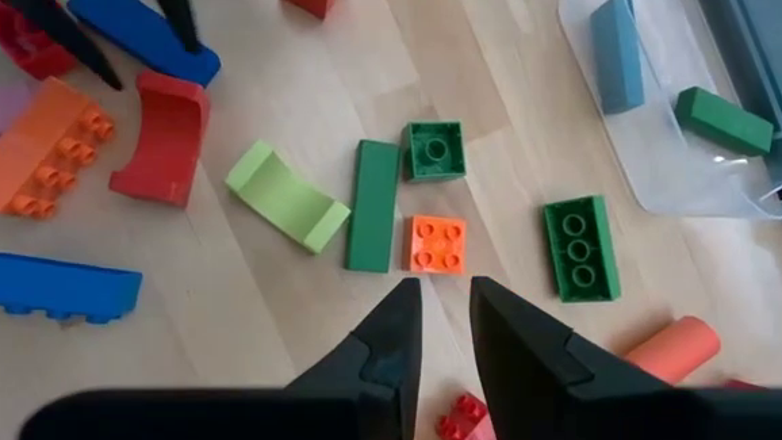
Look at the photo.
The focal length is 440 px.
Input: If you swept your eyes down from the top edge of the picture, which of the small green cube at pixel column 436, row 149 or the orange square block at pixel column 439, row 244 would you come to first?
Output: The small green cube.
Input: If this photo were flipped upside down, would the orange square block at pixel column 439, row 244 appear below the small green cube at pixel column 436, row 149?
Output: No.
